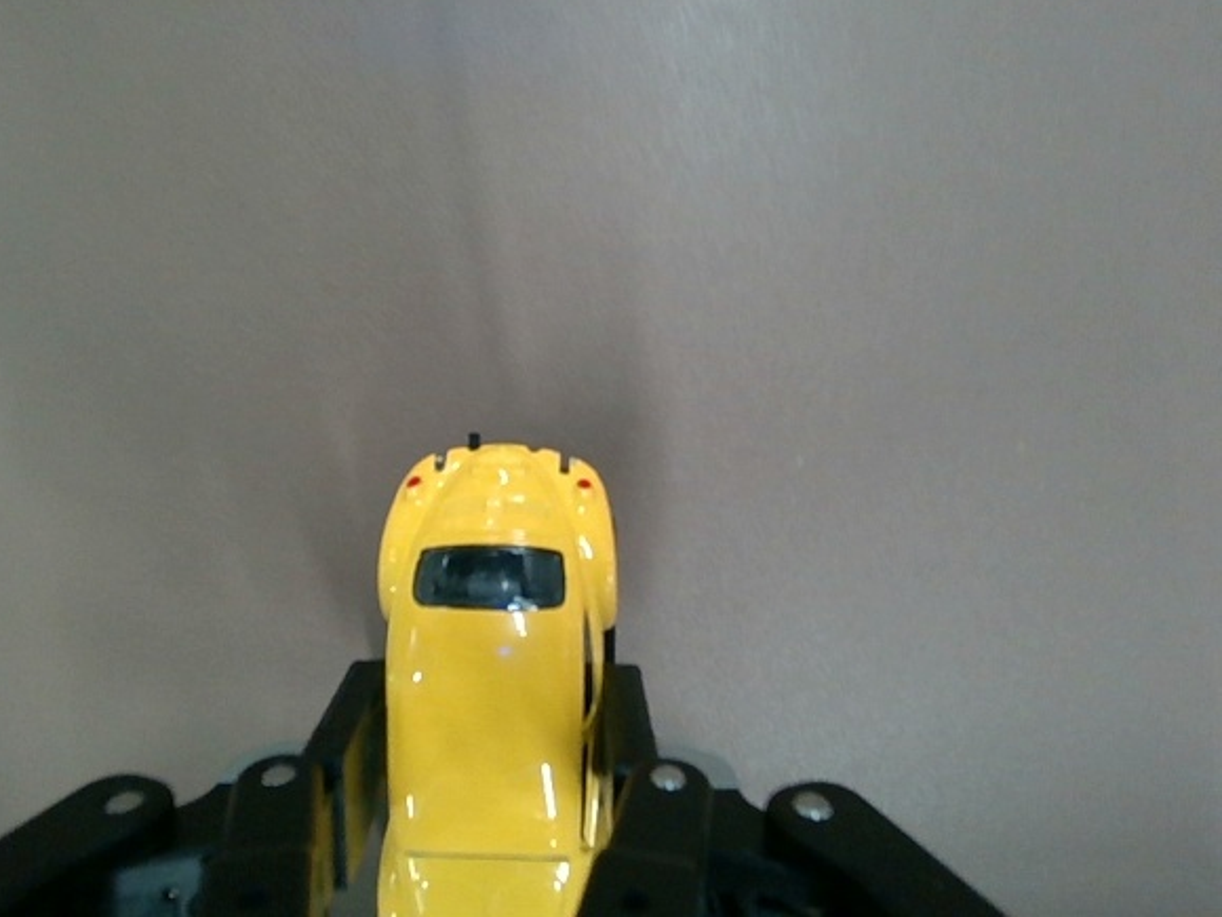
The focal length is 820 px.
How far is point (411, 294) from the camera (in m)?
0.179
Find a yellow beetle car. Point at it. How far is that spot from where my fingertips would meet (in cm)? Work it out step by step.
Where the fingertips would meet: pixel (499, 711), depth ≈ 16.4 cm
Yellow beetle car: pixel (498, 589), depth ≈ 14.5 cm
Ahead = object depth - fingertip depth = 14.5 - 16.4 = -1.9 cm
Right of the fingertips ≈ 0.1 cm
Down from the fingertips ≈ -2.9 cm
Total distance = sqrt(ahead^2 + right^2 + down^2) = sqrt((-1.9)^2 + 0.1^2 + (-2.9)^2) = 3.5 cm
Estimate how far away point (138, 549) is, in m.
0.184
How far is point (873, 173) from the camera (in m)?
0.174
